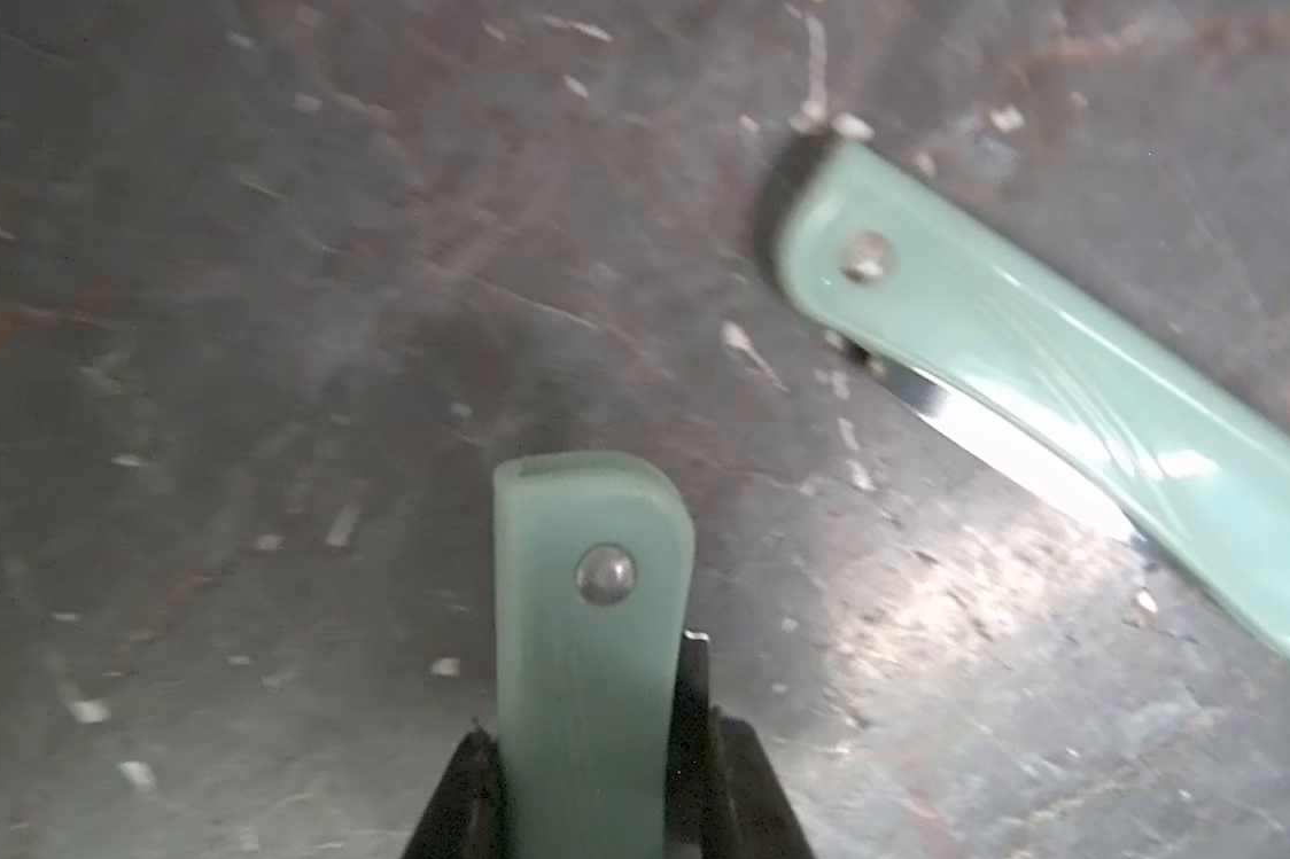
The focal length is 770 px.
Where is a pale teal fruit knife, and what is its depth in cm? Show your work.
Location: (1009, 359)
Edge pixels: (1046, 499), (1155, 342)
Apparent size = √((1155 − 1046)² + (499 − 342)²) = 191 px
Physical size ≈ 2.5 cm
Distance from the camera = focal length × physical size / apparent size = 770 × 2.5 / 191 = 10.1 cm
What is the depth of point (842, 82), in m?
0.107
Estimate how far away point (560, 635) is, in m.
0.090
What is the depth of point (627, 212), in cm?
11.1
